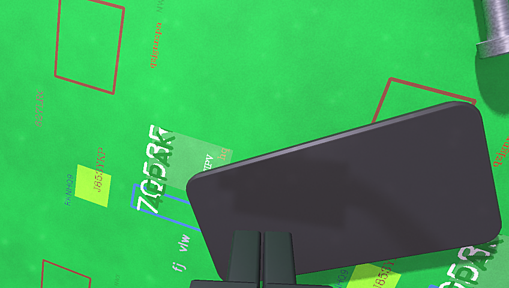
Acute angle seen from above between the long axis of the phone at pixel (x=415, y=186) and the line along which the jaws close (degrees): 19
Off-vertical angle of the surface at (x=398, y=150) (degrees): 90
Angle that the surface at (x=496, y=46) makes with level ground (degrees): 44
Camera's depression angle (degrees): 74
